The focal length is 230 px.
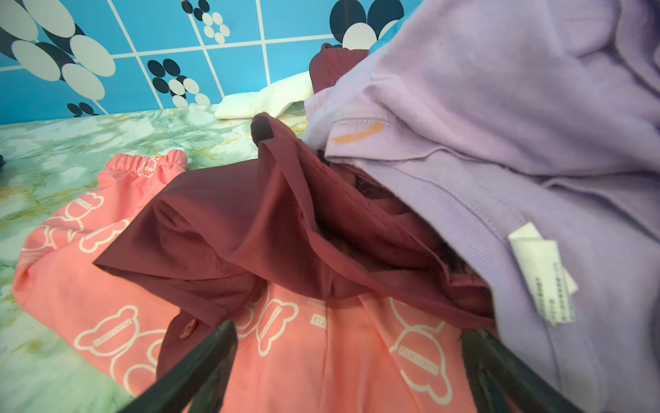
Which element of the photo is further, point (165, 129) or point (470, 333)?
point (165, 129)

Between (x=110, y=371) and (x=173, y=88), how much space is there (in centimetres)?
41.5

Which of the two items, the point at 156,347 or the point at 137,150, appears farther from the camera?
the point at 137,150

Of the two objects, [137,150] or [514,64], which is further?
[137,150]

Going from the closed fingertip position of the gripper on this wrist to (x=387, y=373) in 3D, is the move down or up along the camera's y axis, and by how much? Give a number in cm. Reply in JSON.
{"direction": "down", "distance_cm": 3.5}

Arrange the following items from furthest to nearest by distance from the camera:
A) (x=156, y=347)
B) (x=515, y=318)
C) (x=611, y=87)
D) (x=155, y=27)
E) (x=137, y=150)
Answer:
(x=155, y=27) → (x=137, y=150) → (x=156, y=347) → (x=611, y=87) → (x=515, y=318)

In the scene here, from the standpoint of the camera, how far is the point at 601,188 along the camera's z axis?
0.090m

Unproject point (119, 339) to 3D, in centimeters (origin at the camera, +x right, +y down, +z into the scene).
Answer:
(-15.4, 8.7, 15.5)

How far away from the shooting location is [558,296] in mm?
76

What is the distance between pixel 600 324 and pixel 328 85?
304 millimetres

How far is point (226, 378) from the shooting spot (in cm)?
8.6

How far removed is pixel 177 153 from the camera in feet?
0.885

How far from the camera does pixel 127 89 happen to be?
40.2 cm

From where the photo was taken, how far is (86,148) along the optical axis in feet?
1.083

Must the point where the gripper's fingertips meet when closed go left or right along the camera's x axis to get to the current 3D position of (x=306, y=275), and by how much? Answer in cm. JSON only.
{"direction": "left", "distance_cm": 2.2}

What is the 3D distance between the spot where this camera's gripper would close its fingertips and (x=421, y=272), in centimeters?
4.1

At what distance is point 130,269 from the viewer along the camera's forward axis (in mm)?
154

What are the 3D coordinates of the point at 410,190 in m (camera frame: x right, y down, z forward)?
(0.031, -0.005, 0.112)

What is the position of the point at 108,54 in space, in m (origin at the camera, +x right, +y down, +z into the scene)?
(-0.382, -0.218, 0.367)

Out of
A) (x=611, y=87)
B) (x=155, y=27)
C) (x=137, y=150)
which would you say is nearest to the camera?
(x=611, y=87)

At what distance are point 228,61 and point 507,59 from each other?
42.4 centimetres

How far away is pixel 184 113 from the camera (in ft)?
1.233

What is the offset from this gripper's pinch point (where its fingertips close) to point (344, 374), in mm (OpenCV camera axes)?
(-1, 37, 30)

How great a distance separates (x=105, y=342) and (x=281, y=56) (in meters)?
0.386

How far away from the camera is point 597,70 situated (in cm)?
10.9

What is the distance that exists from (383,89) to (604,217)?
103mm

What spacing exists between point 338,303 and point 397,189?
82 mm
